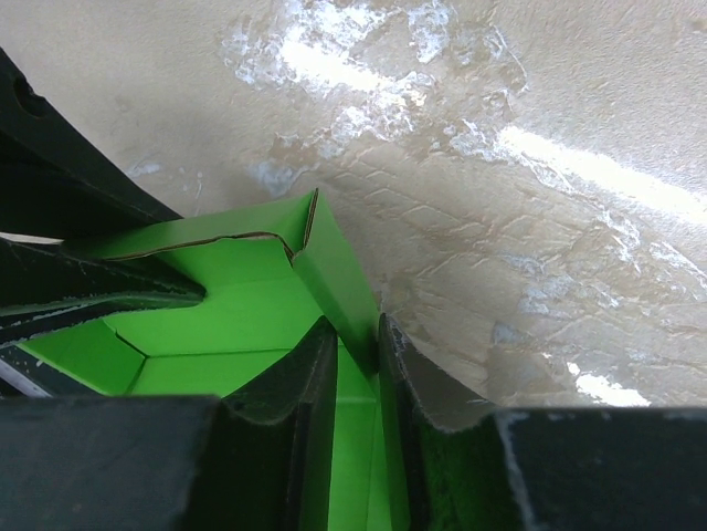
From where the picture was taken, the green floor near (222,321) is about 7 inches away.
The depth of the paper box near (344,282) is 5 inches.
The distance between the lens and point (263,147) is 7 inches.
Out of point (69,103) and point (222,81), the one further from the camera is point (69,103).
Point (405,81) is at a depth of 6 inches.
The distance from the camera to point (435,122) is 6 inches.
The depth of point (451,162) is 6 inches.
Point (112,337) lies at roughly 7 inches from the camera.
